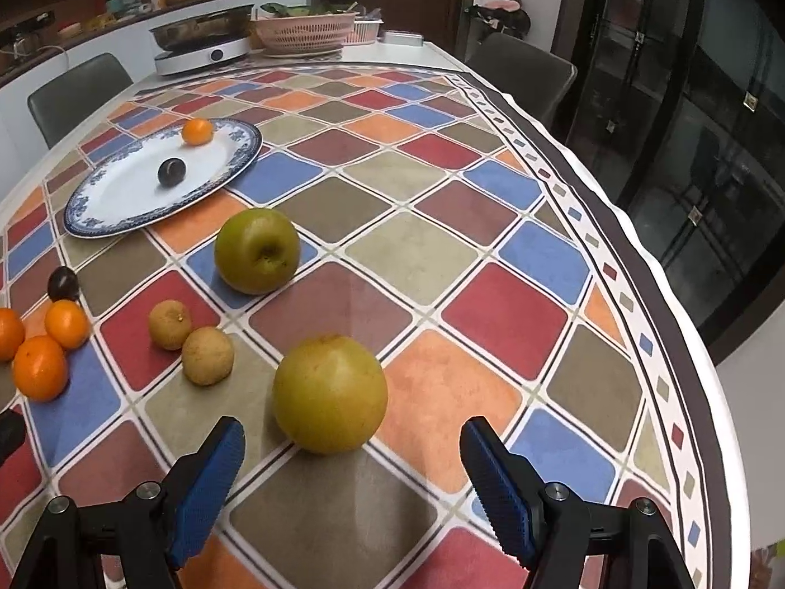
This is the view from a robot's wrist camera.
- hey, quick one: if someone slid the yellow-green fruit @ column 330, row 386 over to the blue-rimmed white plate @ column 122, row 197, would it be getting closer to the camera or farther from it?
- Farther
- versus the green apple @ column 258, row 244, is the blue-rimmed white plate @ column 122, row 197 farther or closer in camera depth?
- Farther
- At a 0.1 m opening, is the yellow-green fruit @ column 330, row 386 narrow enough for the gripper fingers? (yes/no)
- Yes
- Compared with the yellow-green fruit @ column 330, row 386, is the blue-rimmed white plate @ column 122, row 197 on the right or the left in the picture?
- Left
- The yellow-green fruit @ column 330, row 386 remains still. In the picture, must the green apple @ column 258, row 244 travel down or up to get to it?
- Down
- Find the blue-rimmed white plate @ column 122, row 197 in the image. Is the green apple @ column 258, row 244 to the right or left of it?
- Right
- To reach the blue-rimmed white plate @ column 122, row 197, which vertical direction in the picture must the yellow-green fruit @ column 330, row 386 travel?
- Up
